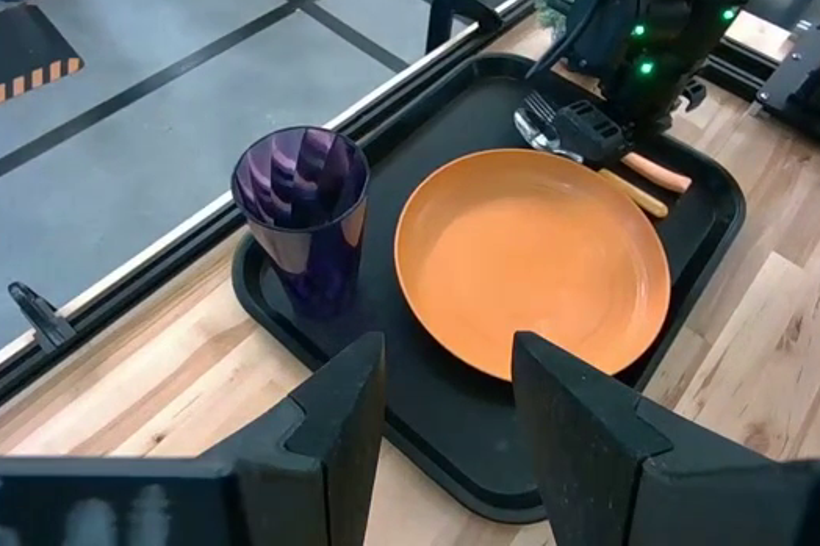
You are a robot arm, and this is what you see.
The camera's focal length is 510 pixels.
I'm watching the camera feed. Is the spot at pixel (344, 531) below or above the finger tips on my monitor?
below
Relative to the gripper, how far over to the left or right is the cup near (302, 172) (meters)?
0.088 to the left
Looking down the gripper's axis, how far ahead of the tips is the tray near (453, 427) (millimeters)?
250
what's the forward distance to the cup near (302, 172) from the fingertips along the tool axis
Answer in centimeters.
27.3
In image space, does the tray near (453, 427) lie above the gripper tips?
no
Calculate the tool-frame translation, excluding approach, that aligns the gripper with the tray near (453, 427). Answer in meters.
0.025 to the right and 0.210 down
